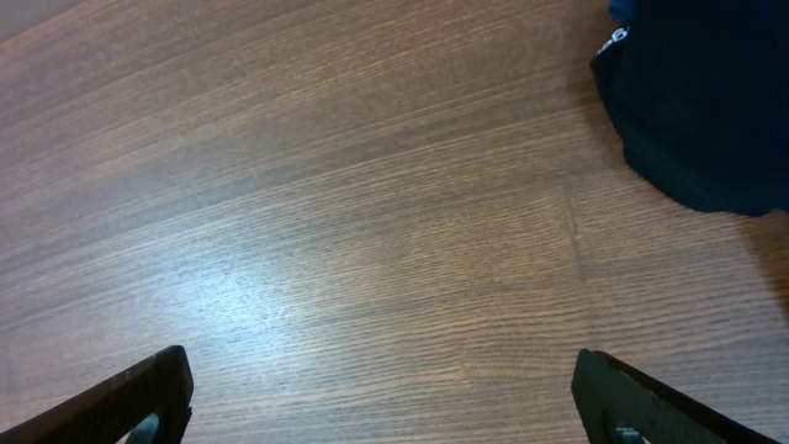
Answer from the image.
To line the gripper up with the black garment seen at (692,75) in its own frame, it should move 6.0 in to the right and 2.2 in up.
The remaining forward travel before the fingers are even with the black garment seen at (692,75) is 5.6 in.
